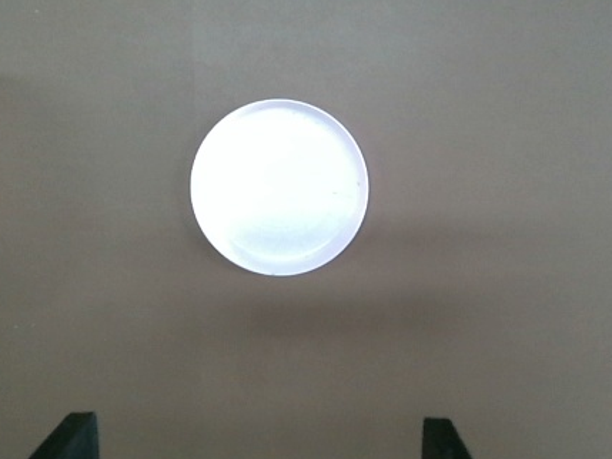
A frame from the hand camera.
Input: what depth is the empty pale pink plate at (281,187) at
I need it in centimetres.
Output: 58.9 cm
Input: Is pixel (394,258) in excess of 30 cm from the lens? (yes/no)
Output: yes
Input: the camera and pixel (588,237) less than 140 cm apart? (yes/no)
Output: yes
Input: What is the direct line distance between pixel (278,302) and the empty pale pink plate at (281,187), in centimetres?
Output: 13.0 cm
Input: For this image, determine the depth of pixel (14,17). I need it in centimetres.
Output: 55.9 cm
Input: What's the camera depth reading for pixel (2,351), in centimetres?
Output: 63.2 cm
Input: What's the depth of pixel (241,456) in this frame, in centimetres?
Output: 65.6 cm
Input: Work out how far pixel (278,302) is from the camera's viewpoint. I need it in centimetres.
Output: 61.7 cm
